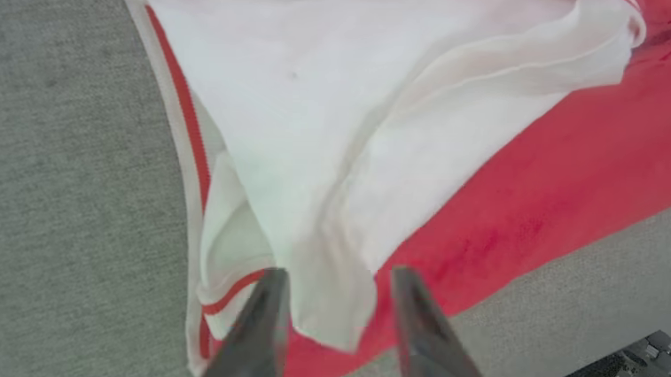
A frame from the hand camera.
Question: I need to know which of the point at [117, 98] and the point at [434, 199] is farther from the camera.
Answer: the point at [434, 199]

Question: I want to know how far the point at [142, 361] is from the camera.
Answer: 0.15 m

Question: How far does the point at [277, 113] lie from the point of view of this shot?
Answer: 0.14 m

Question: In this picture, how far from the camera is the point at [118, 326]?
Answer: 0.15 m

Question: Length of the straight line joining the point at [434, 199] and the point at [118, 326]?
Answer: 0.12 m

